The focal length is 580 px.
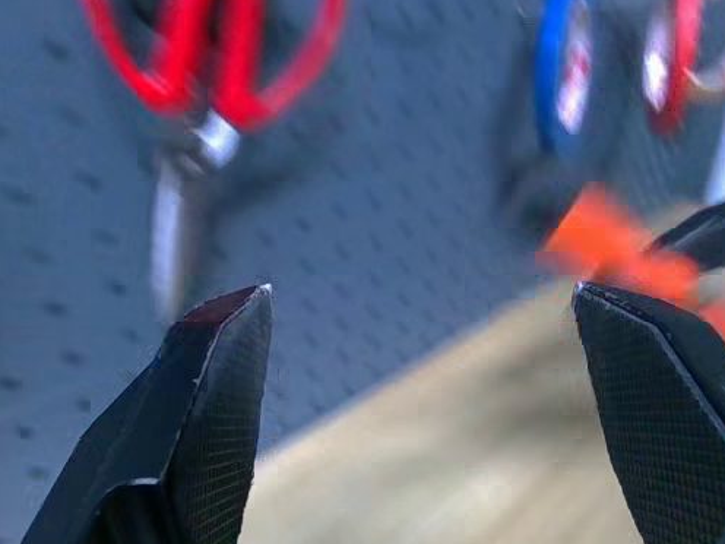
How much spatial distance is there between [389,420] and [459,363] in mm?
75

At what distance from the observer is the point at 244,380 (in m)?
0.09

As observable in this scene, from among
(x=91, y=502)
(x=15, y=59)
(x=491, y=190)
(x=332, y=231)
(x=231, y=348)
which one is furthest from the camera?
(x=491, y=190)

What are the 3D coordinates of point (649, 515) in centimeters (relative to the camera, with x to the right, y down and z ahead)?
(4.0, 3.4, 7.9)

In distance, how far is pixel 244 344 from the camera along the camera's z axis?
0.09 m

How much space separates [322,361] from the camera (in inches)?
14.18

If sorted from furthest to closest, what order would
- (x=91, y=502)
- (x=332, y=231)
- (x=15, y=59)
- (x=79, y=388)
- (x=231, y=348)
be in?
(x=332, y=231) → (x=79, y=388) → (x=15, y=59) → (x=231, y=348) → (x=91, y=502)

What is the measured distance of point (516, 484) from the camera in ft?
1.03

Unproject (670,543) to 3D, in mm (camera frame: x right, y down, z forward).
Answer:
(39, 35, 73)

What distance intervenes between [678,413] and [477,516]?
25.2 centimetres

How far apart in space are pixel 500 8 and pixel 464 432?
0.26 m

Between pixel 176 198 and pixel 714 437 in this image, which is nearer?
pixel 714 437

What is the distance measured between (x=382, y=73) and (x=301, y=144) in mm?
59

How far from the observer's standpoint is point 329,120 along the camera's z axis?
284 millimetres

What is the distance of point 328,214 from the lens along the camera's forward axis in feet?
1.02

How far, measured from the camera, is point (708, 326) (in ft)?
0.26

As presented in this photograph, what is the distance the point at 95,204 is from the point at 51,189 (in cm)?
1.7

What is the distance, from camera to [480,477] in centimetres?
32.0

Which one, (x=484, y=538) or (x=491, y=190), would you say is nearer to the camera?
(x=484, y=538)

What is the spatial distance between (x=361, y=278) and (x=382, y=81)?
11.9 cm

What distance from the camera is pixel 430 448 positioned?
338mm

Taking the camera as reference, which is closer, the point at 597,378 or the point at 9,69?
the point at 597,378

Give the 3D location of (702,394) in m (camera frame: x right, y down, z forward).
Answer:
(0.040, 0.015, 0.068)
